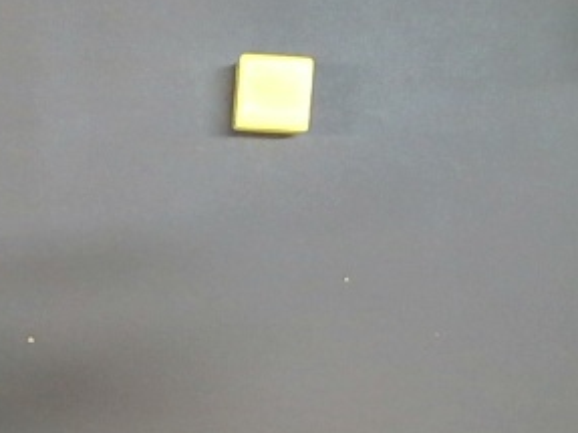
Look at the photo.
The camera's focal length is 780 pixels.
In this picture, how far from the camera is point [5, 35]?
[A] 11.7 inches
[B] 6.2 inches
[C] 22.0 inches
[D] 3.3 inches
C

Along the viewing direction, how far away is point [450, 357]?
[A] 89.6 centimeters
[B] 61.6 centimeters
B

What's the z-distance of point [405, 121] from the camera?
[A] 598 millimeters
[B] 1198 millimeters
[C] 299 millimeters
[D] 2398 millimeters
A

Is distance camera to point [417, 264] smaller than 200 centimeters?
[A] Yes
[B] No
A

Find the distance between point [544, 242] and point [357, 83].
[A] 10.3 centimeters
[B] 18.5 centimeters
B

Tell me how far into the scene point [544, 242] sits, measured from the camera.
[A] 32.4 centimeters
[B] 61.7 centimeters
B

